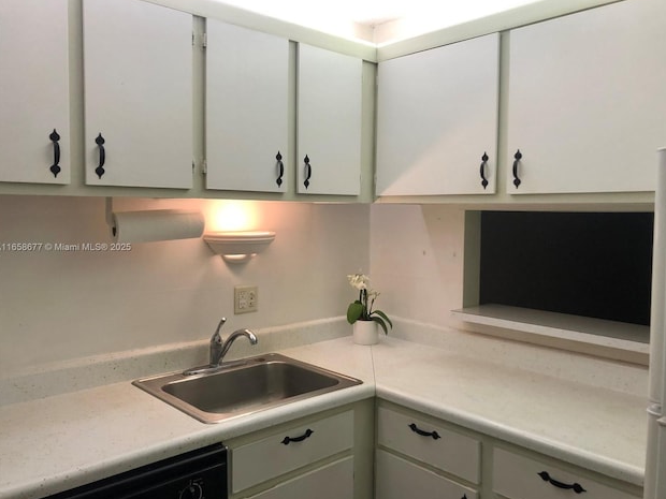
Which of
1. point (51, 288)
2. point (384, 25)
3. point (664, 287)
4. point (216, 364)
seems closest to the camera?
point (664, 287)

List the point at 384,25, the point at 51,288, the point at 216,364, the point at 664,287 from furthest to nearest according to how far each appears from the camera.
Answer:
1. the point at 384,25
2. the point at 216,364
3. the point at 51,288
4. the point at 664,287

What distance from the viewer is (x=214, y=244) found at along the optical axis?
85.1 inches

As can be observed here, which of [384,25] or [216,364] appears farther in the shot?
[384,25]

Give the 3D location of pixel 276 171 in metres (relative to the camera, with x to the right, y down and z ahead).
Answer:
(-0.20, -0.27, 2.00)

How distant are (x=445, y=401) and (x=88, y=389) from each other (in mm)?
1150

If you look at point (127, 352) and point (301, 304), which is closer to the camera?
point (127, 352)

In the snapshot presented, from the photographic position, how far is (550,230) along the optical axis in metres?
2.17

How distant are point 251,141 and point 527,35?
3.12 feet

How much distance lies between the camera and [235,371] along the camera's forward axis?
2168 millimetres

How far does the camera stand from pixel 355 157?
2243 mm

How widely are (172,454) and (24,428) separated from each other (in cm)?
43

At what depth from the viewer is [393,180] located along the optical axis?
7.36 feet

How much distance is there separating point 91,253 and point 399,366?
1167mm

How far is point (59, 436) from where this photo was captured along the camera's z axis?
1.52 meters

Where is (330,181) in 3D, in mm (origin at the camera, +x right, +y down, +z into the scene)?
(-10, -255, 2167)

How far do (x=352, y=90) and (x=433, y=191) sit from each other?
507mm

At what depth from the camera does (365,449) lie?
200 centimetres

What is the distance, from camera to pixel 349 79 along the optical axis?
7.21 feet

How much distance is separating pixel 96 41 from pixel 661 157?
1.42 metres

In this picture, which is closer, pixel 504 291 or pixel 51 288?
pixel 51 288

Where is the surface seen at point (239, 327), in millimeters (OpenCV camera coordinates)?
(-376, 313, 2301)

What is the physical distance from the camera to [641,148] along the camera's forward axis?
1571 millimetres
